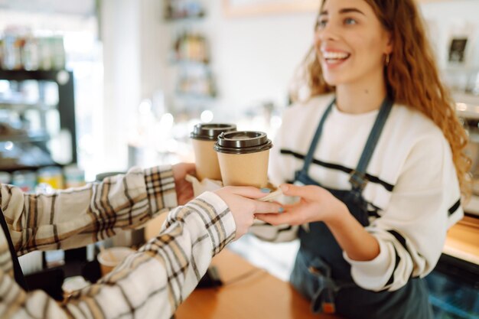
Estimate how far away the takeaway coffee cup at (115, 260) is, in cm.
134.3
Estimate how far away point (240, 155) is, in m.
0.86
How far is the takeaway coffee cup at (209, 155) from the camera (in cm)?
99.9
